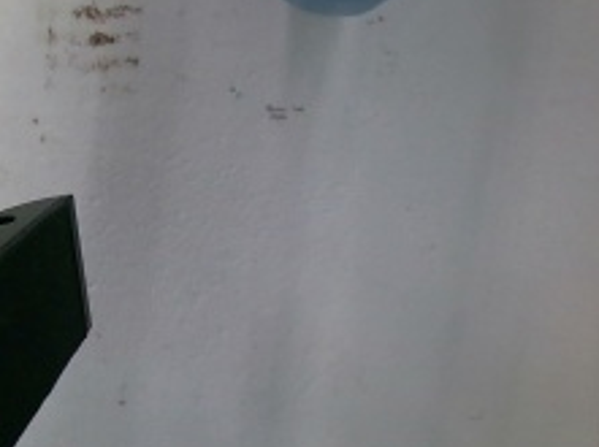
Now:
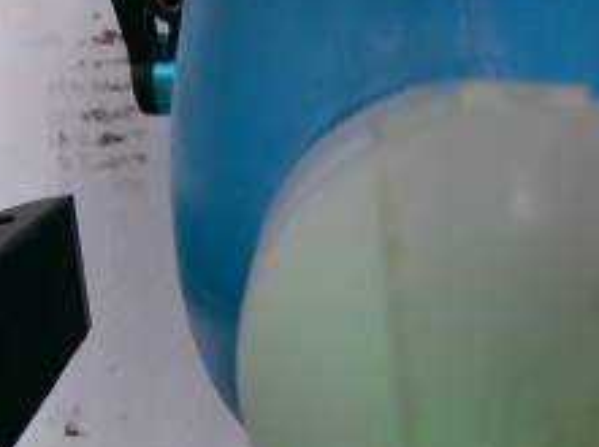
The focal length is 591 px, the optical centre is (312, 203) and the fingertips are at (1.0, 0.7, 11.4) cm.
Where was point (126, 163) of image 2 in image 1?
[116, 66]
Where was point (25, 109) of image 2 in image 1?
[12, 1]
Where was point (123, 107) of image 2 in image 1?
[117, 5]
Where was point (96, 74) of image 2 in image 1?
out of view
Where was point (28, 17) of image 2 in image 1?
out of view
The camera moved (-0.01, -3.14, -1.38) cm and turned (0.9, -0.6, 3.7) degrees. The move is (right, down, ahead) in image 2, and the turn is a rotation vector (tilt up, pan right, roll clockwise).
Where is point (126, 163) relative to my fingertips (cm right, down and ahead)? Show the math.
Match in image 1: (116, 66)
Lens distortion: small
Without the rotation = (116, 66) rotated by (-0.9, 0.6, -3.7) degrees = (115, 89)
Parallax in y = 89 - 163 = -74 px
Pixels from centre = 89 - 203 = -114 px
Depth = (focal length * move down - pixels from centre * move ahead) / parallax = (591 * (-3.14) - (-114) * (-1.38)) / (-74) = (-1855.74 - 157.32) / (-74) = -2013.06 / (-74) = 27.2 cm
Right of the camera = (x - centre x) * depth / focal length = (126 - 312) * 27.2 / 591 = -8.6 cm
Down from the camera = (y - centre y) * depth / focal length = (163 - 203) * 27.2 / 591 = -1.8 cm
Offset = (right, down, depth) - fingertips = (-8.6, -1.8, 27.2) - (1.0, 0.7, 11.4) = (-9.6, -2.5, 15.8) cm
Between the fingers? no
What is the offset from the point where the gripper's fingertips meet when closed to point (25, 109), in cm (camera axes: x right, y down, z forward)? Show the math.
Match in image 1: (12, 1)
Lens distortion: small
Without the rotation = (12, 1) rotated by (-0.9, 0.6, -3.7) degrees = (9, 32)
Parallax in y = 32 - 109 = -77 px
Pixels from centre = 32 - 203 = -171 px
Depth = (focal length * move down - pixels from centre * move ahead) / parallax = (591 * (-3.14) - (-171) * (-1.38)) / (-77) = (-1855.74 - 235.98) / (-77) = -2091.72 / (-77) = 27.2 cm
Right of the camera = (x - centre x) * depth / focal length = (25 - 312) * 27.2 / 591 = -13.2 cm
Down from the camera = (y - centre y) * depth / focal length = (109 - 203) * 27.2 / 591 = -4.3 cm
Offset = (right, down, depth) - fingertips = (-13.2, -4.3, 27.2) - (1.0, 0.7, 11.4) = (-14.2, -5.0, 15.8) cm
Between the fingers? no
